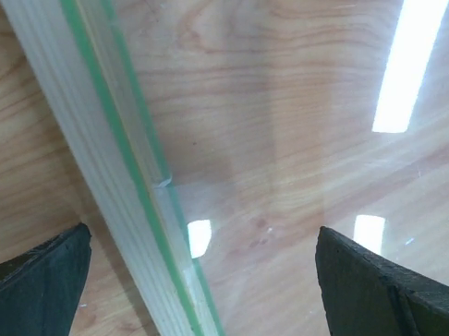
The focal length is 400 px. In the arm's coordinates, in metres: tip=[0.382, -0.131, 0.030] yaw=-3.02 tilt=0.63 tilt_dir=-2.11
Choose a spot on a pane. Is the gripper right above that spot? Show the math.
Pane: pixel (331, 73)
Going straight down, the gripper lands at: (179, 211)
Offset right in the image ≈ 0.071 m
Offset up in the image ≈ 0.055 m
Image right, in the arm's axes = (cos(yaw), sin(yaw)) = (cos(-3.02), sin(-3.02)) = (-0.993, -0.121)
Image up, in the arm's axes = (-sin(yaw), cos(yaw)) = (0.121, -0.993)
Move = offset right × image right + offset up × image up = 0.071 × (-0.993, -0.121) + 0.055 × (0.121, -0.993) = (-0.064, -0.063) m
Target = tip + move = (0.382, -0.131) + (-0.064, -0.063) = (0.318, -0.194) m
Distance to move = √((-0.064)² + (-0.063)²) = 0.090 m
Lined up (within 0.02 m)? 0.090 ≥ 0.02, so no
